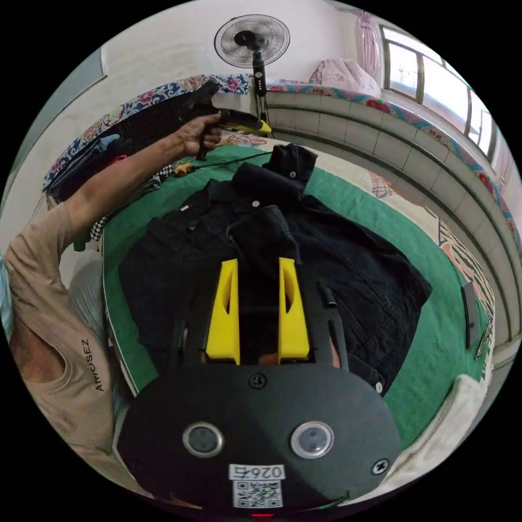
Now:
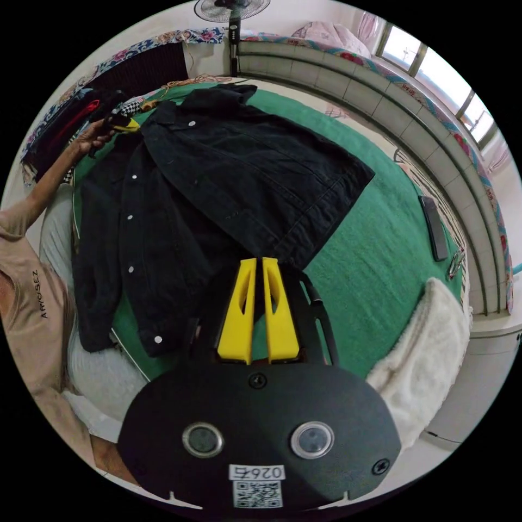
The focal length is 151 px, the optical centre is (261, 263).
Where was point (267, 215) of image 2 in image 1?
hidden
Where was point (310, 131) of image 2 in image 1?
[374, 241]
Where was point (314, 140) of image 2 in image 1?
[378, 254]
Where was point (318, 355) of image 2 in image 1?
on the gripper
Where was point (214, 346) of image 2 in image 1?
on the gripper
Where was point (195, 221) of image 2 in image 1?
hidden
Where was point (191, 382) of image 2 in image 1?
on the gripper
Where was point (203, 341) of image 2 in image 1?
on the gripper
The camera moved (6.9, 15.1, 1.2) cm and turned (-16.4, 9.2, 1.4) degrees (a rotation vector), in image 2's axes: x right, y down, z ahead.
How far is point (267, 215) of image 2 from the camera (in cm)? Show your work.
In image 1: hidden, so can't triangulate
Depth by eye ~ 18.3 cm
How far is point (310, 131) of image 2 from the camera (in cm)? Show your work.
In image 1: (374, 241)
Lens distortion: too large to triangulate
Depth by eye ~ 23.0 cm
